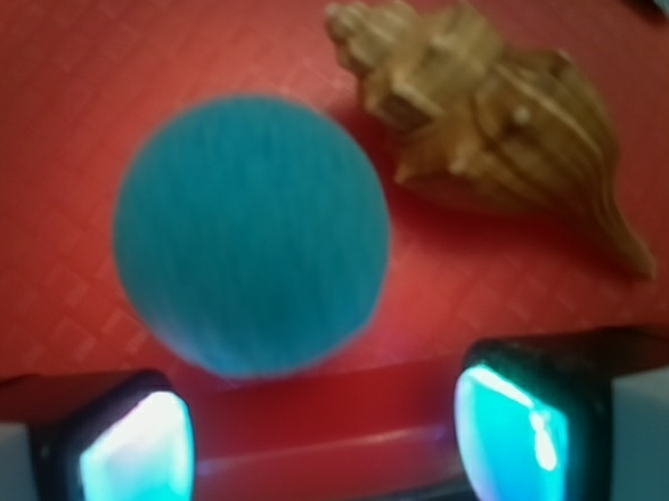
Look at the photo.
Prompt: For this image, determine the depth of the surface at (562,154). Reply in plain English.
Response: The surface at (562,154) appears at a camera distance of 7 centimeters.

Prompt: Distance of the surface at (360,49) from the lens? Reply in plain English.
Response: The distance from the camera to the surface at (360,49) is 7 centimeters.

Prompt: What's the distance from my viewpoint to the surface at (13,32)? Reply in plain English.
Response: The range from the camera to the surface at (13,32) is 9 centimeters.

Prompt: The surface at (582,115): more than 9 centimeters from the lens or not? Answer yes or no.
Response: no

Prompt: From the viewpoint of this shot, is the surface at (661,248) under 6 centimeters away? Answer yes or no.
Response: no

